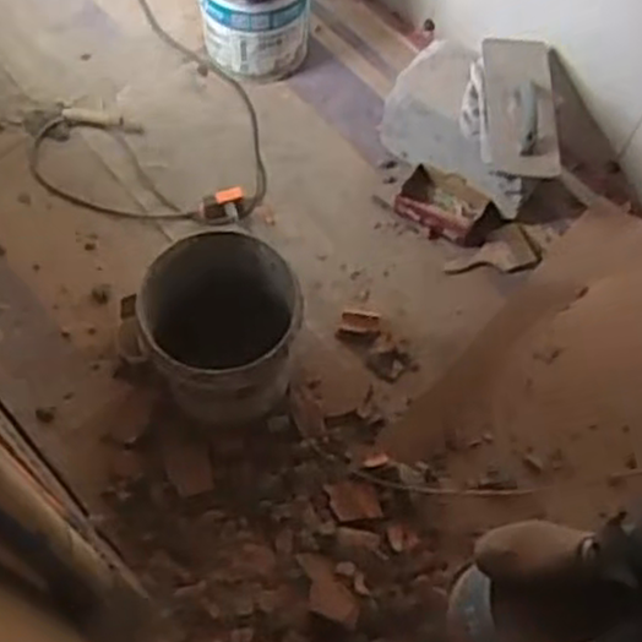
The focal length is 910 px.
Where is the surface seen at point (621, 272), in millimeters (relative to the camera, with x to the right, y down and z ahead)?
(669, -110, 2140)

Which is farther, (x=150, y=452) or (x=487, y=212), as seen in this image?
(x=487, y=212)

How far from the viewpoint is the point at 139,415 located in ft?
6.327

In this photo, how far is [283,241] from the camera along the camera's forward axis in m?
2.143

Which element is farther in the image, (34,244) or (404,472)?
(34,244)

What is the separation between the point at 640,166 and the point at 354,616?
3.969ft

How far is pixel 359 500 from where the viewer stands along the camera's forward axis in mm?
1835

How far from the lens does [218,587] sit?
65.47 inches

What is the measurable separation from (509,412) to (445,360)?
0.171m

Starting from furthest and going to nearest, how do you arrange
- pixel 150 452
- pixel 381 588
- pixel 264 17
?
pixel 264 17 → pixel 150 452 → pixel 381 588

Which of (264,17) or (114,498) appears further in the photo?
(264,17)

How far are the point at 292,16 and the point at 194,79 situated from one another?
1.001 feet

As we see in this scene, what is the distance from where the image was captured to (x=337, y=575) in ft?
5.634

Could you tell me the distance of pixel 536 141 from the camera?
1.980m

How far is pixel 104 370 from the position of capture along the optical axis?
1934 mm

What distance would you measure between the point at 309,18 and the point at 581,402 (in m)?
1.187

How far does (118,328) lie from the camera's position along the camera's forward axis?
1997mm

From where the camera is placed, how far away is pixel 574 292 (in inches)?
83.42

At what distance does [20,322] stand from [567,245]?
1258mm

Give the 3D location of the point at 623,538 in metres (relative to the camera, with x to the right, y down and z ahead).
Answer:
(0.426, 0.311, 1.358)

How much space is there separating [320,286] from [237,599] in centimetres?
74.9

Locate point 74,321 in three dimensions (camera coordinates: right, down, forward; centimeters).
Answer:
(-55.7, 0.1, 199.9)

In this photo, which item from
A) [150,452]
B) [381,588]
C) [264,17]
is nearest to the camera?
[381,588]
